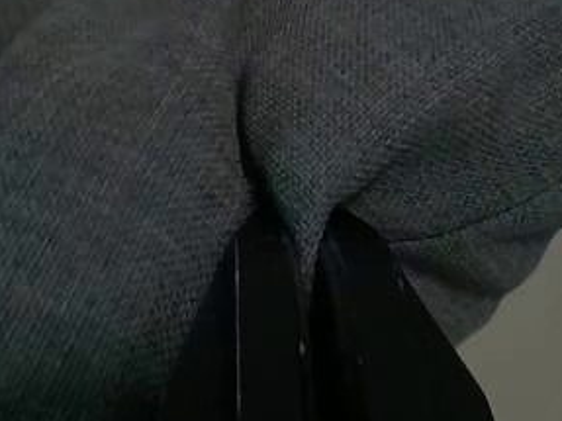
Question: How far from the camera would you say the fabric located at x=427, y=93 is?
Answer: 9.8 cm

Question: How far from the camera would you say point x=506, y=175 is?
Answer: 11.0 cm

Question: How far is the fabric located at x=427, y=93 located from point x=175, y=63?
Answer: 3.2 cm

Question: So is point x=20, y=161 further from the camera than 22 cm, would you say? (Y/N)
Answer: N

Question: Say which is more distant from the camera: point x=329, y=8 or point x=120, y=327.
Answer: Point x=329, y=8

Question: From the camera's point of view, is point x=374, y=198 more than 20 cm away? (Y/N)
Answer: N

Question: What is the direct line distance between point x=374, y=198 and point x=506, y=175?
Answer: 1.9 cm

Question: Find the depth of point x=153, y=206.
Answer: 9.1 cm

